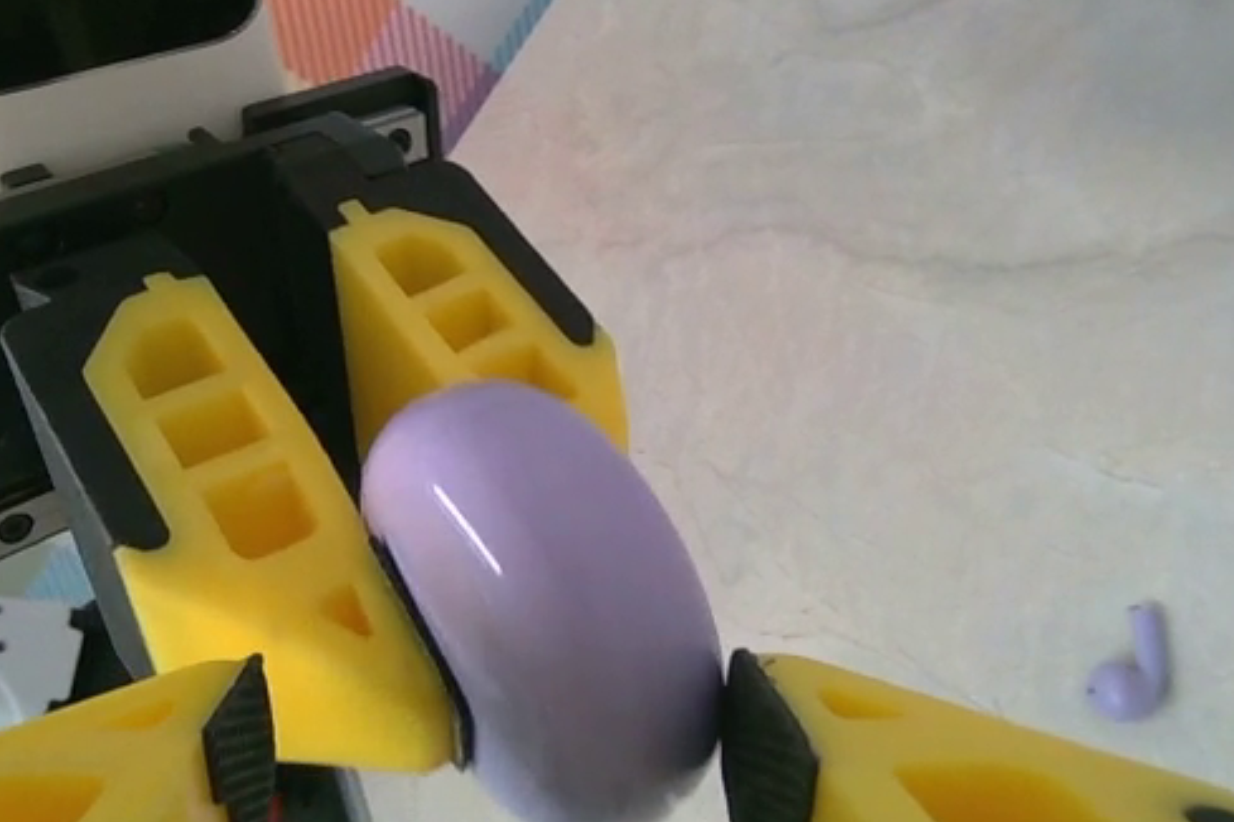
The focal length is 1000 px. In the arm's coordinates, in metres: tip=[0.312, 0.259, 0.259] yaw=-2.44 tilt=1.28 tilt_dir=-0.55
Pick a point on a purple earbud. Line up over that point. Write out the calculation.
Purple earbud: at (1126, 687)
Where the gripper would land: (493, 709)
Error right in the image ≈ -0.005 m (measured in the arm's xy plane; from this camera angle, the point appears right of the landing spot)
Error up in the image ≈ 0.061 m
Image right, in the arm's axes = (cos(yaw), sin(yaw)) = (cos(-2.44), sin(-2.44)) = (-0.764, -0.645)
Image up, in the arm's axes = (-sin(yaw), cos(yaw)) = (0.645, -0.764)
Move = error right * image right + error up * image up = -0.005 * (-0.764, -0.645) + 0.061 * (0.645, -0.764) = (0.043, -0.043) m
Goal = tip + move = (0.312, 0.259) + (0.043, -0.043) = (0.355, 0.216) m
Length of the move = sqrt(0.043^2 + (-0.043)^2) = 0.061 m
Lined up before moving (within 0.02 m)? 0.061 >= 0.02, so no
